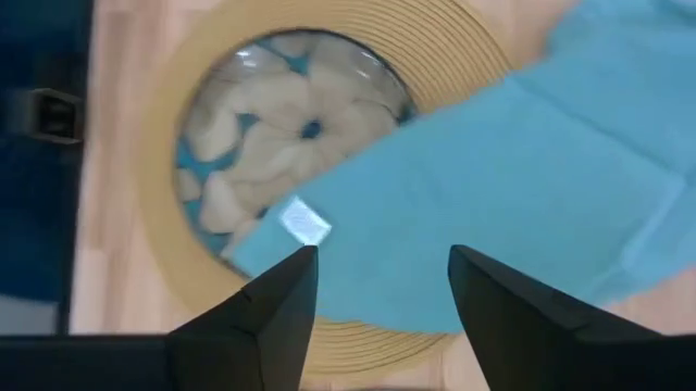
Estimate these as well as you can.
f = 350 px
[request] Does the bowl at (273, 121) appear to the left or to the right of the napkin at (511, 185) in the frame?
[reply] Left.
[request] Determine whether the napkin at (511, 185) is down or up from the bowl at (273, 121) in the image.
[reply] Down.
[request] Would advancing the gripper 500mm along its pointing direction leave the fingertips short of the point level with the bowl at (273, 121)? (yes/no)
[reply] No.
